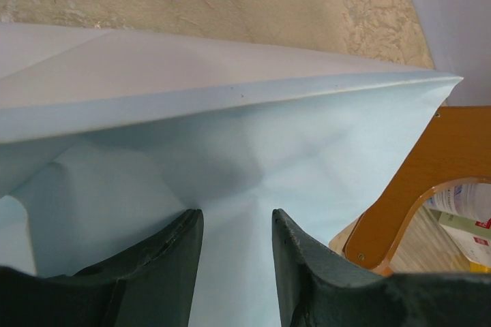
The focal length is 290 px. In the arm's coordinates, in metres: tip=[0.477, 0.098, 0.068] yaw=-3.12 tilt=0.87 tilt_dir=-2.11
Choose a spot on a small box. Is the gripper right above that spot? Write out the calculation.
Small box: pixel (485, 240)
Where the gripper would land: (223, 207)
Error right in the picture ≈ 0.296 m
Error up in the picture ≈ -0.072 m
Picture right, in the arm's axes = (cos(yaw), sin(yaw)) = (cos(-3.12), sin(-3.12)) = (-1.000, -0.022)
Picture up, in the arm's axes = (-sin(yaw), cos(yaw)) = (0.022, -1.000)
Move = error right × picture right + error up × picture up = 0.296 × (-1.000, -0.022) + (-0.072) × (0.022, -1.000) = (-0.298, 0.065) m
Goal = tip + move = (0.477, 0.098) + (-0.298, 0.065) = (0.179, 0.163) m
Distance to move = √((-0.298)² + 0.065²) = 0.305 m
Lined up (within 0.02 m)? 0.305 ≥ 0.02, so no
